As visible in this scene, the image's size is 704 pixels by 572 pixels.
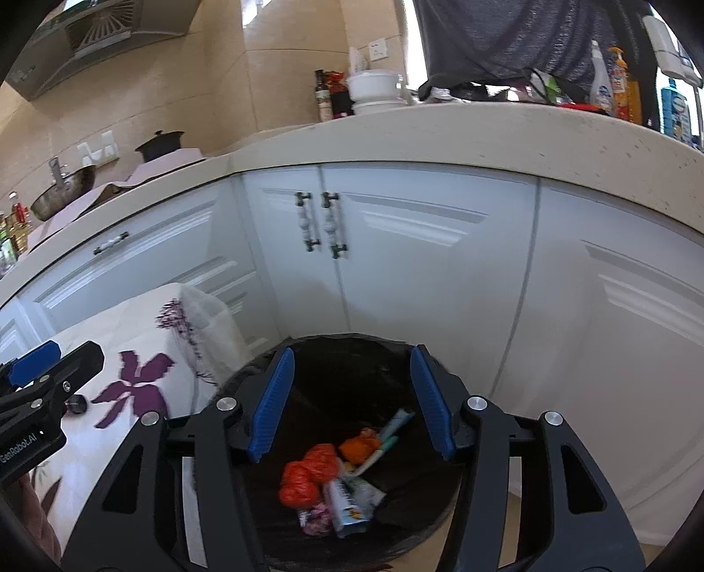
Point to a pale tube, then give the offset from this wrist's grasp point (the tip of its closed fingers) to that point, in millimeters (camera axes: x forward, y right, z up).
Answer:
(391, 427), offset (178, 47, -144)

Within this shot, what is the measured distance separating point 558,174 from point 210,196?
763mm

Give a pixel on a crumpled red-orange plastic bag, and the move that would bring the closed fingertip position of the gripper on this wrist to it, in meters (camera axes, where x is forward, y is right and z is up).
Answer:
(307,474), offset (0.124, -0.053, -0.183)

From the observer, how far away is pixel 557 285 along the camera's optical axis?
221 mm

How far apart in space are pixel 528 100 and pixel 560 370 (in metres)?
0.67

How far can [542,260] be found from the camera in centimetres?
22.5

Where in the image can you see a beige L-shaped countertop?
(440, 136)

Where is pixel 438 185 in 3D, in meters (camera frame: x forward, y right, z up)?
(0.282, 0.096, 0.112)

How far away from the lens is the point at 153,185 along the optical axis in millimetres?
521

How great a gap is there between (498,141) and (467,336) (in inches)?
10.19

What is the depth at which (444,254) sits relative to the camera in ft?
1.06

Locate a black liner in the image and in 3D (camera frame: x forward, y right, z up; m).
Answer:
[343, 365], at (0.329, -0.011, -0.102)

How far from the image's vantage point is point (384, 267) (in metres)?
0.42

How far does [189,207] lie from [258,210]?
19.8 centimetres

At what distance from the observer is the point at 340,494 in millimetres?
237

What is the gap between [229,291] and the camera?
789 mm

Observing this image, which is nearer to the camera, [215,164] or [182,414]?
[182,414]

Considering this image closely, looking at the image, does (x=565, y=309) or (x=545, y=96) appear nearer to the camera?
(x=565, y=309)

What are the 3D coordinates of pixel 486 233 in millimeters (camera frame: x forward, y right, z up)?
(266, 145, 55)

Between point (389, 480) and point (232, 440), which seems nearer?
point (232, 440)

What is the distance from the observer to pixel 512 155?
0.18 meters
